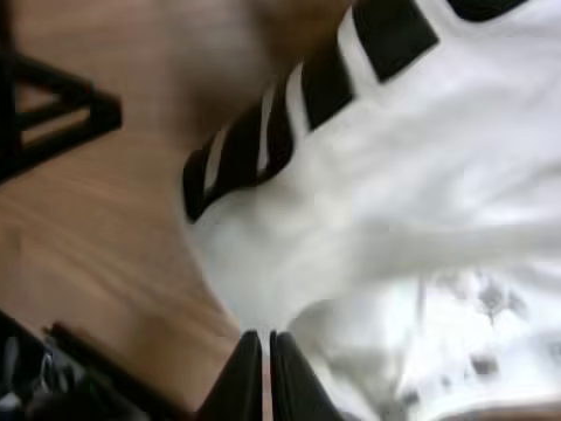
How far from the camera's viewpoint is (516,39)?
115mm

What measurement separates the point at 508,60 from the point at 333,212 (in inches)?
3.09

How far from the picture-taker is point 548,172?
12.2 centimetres

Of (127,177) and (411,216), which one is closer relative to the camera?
(411,216)

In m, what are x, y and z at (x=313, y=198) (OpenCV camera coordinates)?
(0.014, -0.005, 0.159)

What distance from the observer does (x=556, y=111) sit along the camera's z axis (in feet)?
0.386

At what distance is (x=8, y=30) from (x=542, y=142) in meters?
0.494

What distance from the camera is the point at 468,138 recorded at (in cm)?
13.0

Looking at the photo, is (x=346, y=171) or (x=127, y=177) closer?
(x=346, y=171)

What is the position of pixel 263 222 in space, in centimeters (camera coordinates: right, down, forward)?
(-0.8, 0.6, 17.1)

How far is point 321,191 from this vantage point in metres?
0.158

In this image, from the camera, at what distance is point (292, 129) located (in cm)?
16.1

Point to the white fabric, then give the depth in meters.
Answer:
(464, 176), 0.134 meters

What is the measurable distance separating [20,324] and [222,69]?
22.87 inches

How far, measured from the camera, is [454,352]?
15.0cm

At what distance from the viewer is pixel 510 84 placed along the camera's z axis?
11.9 cm

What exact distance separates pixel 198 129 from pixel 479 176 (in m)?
0.194

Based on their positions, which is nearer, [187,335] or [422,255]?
[422,255]
